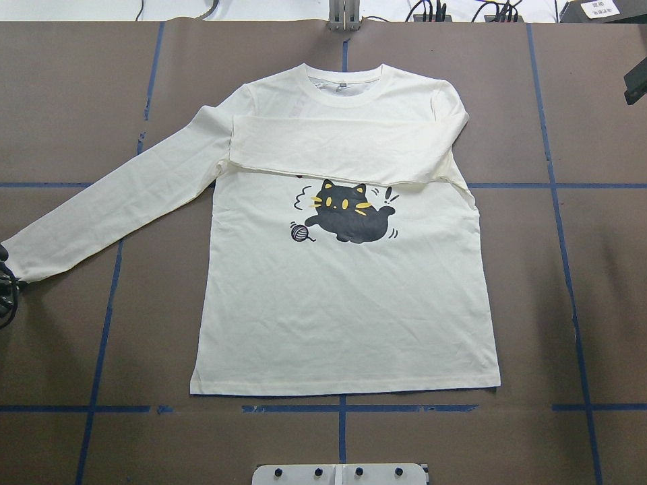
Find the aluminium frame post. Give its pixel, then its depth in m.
(344, 15), 0.990 m
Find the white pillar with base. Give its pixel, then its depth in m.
(340, 473), 0.698 m
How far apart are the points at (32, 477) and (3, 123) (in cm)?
66.8
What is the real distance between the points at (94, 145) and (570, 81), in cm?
97.6
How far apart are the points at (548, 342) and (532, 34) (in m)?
0.67
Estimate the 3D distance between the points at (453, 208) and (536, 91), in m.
0.33
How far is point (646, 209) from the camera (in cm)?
88.9
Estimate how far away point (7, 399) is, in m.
0.76
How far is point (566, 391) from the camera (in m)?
0.77
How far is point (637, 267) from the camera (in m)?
0.85
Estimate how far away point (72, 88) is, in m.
0.97
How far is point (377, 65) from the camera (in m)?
0.99
